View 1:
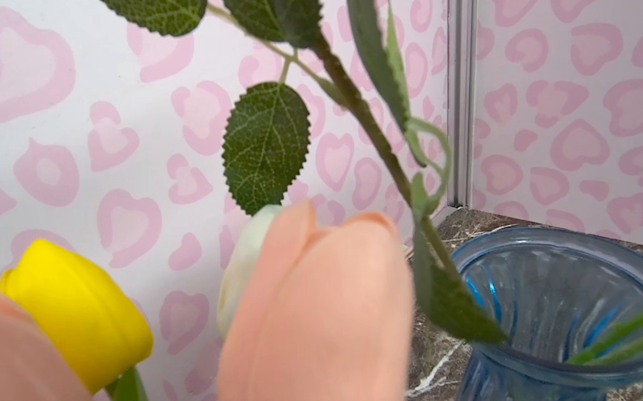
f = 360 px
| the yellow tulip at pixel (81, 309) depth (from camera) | 3.4 in. |
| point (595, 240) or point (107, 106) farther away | Point (107, 106). |
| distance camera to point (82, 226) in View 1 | 11.4 in. |
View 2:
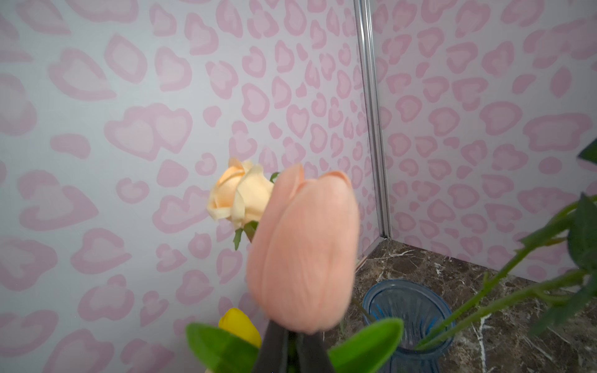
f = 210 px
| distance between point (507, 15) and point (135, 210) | 30.6 in. |
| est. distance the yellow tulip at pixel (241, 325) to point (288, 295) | 6.0 in. |
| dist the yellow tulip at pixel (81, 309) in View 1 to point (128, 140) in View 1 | 10.0 in. |
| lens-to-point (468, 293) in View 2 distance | 19.5 in. |
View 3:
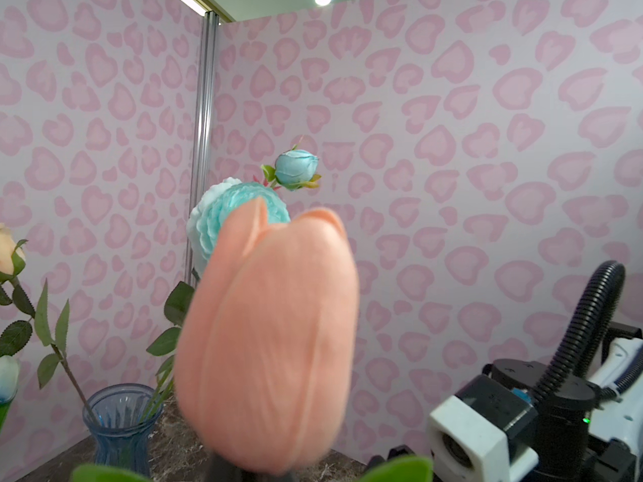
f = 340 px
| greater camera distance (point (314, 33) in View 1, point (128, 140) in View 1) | Point (128, 140) in View 1. |
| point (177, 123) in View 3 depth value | 32.2 in. |
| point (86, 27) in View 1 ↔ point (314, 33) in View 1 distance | 10.7 in. |
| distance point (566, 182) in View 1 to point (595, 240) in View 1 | 19.3 in. |
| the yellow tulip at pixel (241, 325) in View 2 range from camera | 7.5 in. |
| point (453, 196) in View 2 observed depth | 23.9 in. |
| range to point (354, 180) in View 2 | 26.3 in. |
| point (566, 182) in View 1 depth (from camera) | 24.6 in. |
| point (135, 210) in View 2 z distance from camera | 12.7 in. |
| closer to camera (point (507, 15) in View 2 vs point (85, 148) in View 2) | Point (85, 148) in View 2. |
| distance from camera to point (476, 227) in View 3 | 28.9 in. |
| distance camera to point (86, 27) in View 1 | 10.9 in. |
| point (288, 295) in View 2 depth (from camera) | 2.8 in. |
